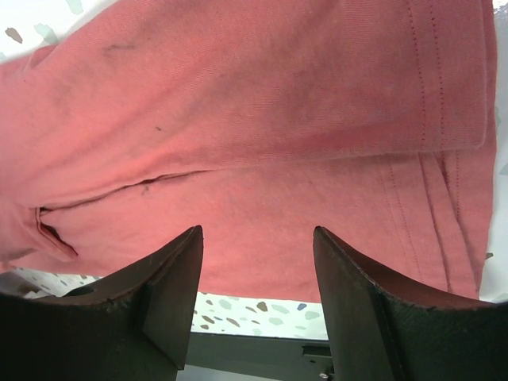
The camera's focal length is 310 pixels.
Q: lateral offset of the cloth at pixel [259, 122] from the end effector's fingertips. Give it in cm.
A: 0.1 cm right
Q: From this vantage point, how far off is the cloth? Give it in cm.
A: ~16.7 cm
